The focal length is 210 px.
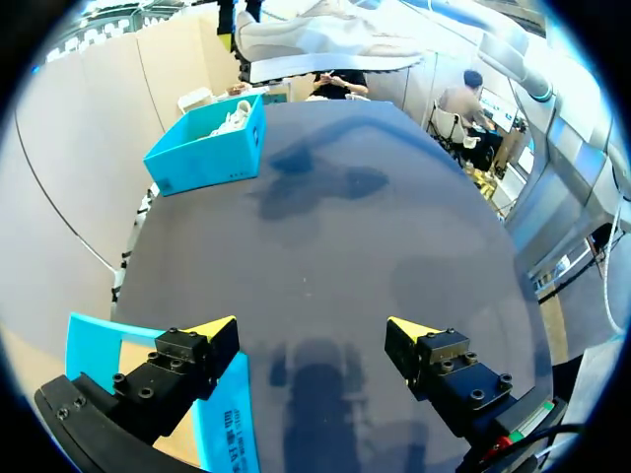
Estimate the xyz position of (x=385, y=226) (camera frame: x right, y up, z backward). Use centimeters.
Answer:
(14.3, 3.1, -39.8)

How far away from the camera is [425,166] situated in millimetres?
528

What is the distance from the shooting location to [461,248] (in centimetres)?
35.9

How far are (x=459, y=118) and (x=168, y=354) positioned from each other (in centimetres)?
226.6

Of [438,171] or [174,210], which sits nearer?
[174,210]

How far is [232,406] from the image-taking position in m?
0.17

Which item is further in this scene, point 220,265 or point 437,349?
point 220,265

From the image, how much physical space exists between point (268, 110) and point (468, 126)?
1923 millimetres

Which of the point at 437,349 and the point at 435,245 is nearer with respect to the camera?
the point at 437,349

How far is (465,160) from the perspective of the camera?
1845mm

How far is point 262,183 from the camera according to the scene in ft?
1.59

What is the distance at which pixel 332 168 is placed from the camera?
0.51 metres

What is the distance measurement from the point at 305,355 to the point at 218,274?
20.5cm

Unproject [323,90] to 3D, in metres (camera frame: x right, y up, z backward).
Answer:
(0.096, 1.382, -1.537)

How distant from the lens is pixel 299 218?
0.41 meters

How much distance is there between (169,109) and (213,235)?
245.7cm

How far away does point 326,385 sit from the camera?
239 mm
